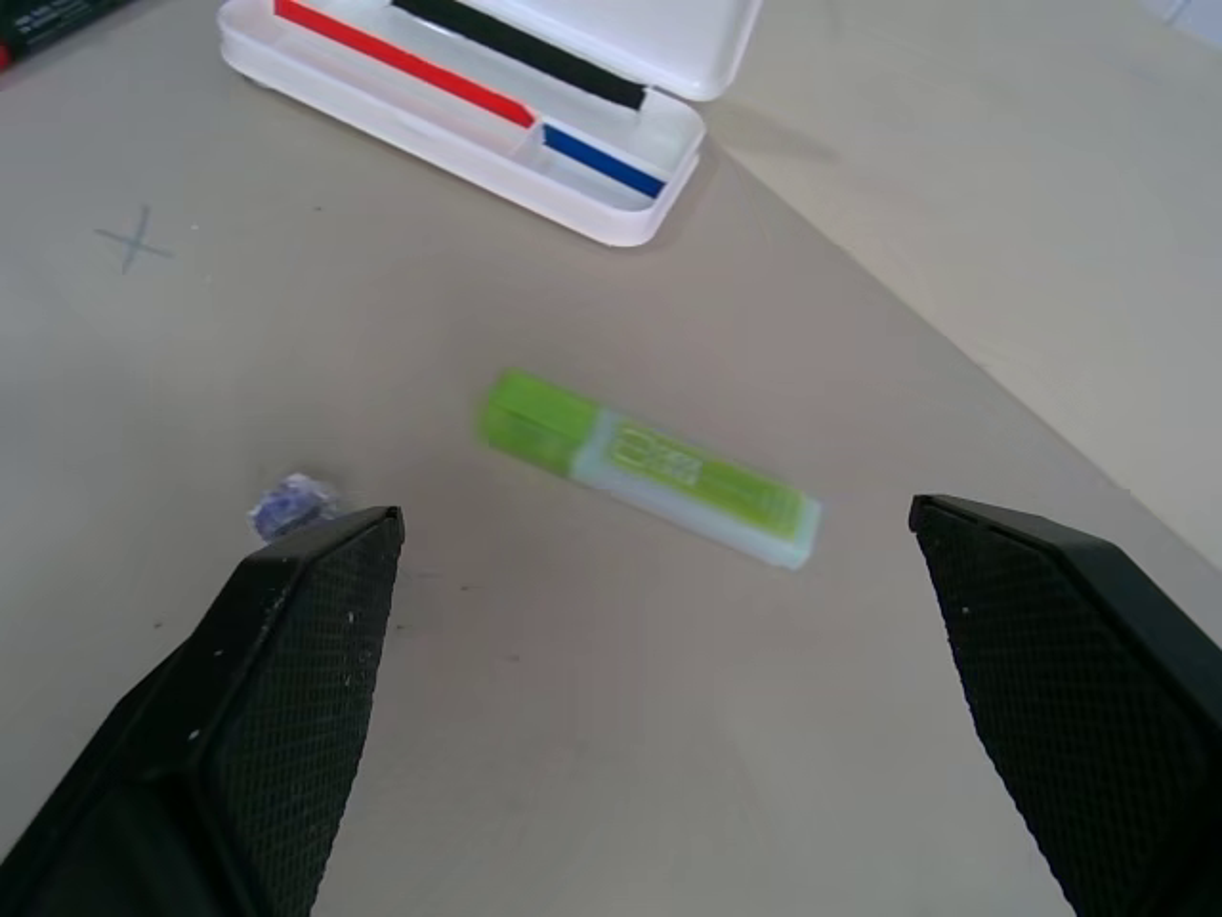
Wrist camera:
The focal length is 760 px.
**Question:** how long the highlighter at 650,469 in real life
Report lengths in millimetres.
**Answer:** Looks like 105mm.

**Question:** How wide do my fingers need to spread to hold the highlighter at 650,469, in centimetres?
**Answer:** About 2.2cm across.

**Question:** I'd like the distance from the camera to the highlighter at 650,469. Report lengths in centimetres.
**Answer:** Roughly 22.2cm.

